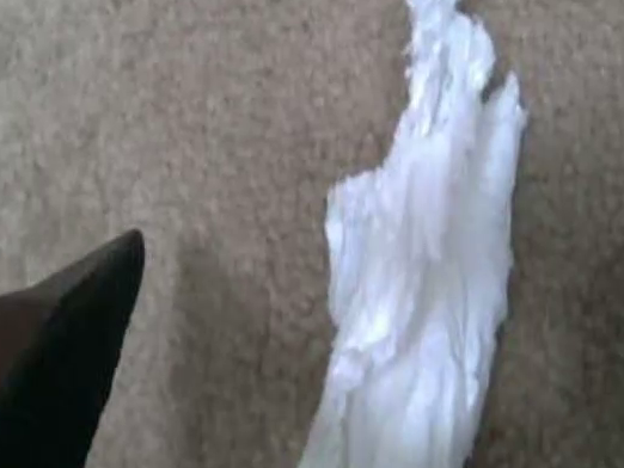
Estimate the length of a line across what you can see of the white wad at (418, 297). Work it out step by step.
Real size ≈ 4.0 cm
Edges: (329, 278), (506, 317)
Size in the image = √((506 − 329)² + (317 − 278)²) = 181 px
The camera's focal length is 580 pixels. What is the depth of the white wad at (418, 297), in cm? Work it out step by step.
Distance = focal length × real size / size in the image = 580 × 4.0 / 181 = 12.8 cm
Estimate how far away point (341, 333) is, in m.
0.130
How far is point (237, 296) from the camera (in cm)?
13.7
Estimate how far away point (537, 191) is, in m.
0.134
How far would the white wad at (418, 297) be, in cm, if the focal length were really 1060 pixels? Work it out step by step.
Distance = focal length × real size / size in the image = 1060 × 4.0 / 181 = 23.4 cm
